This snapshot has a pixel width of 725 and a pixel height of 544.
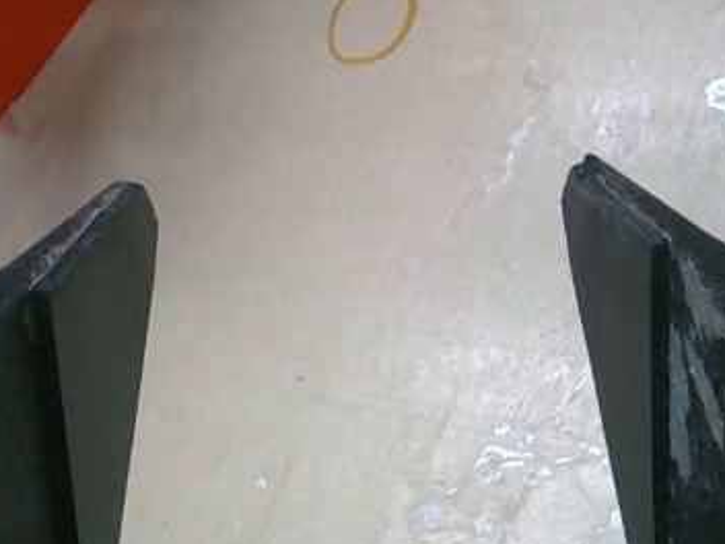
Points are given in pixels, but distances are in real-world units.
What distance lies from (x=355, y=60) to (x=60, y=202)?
221 millimetres

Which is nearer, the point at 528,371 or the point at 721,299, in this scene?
the point at 721,299

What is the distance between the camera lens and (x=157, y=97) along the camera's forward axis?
0.473 meters

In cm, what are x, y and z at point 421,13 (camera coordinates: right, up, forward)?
(2.4, 10.6, 36.4)

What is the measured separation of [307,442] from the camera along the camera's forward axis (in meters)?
0.353

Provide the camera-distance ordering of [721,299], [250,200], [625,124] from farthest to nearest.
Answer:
[250,200] → [625,124] → [721,299]

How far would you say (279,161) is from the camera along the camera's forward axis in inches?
15.73

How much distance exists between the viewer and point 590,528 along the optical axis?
0.899ft

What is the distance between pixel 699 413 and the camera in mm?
90

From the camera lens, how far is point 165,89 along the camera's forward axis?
471 millimetres

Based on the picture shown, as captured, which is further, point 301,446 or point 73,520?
point 301,446

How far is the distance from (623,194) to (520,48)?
8.83 inches

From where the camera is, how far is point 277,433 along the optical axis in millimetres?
365

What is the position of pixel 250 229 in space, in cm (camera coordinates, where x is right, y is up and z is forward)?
(-5.1, 1.9, 40.2)

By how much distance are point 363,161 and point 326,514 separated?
0.140 metres

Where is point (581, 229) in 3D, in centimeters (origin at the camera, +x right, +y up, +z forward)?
(3.1, 0.6, 12.7)

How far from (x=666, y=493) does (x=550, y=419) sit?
19.4 cm

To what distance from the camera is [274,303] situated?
0.383 meters

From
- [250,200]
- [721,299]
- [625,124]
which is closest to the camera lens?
[721,299]

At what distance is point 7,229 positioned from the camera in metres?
0.547

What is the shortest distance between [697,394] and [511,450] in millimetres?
212

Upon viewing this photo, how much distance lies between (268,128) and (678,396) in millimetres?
334
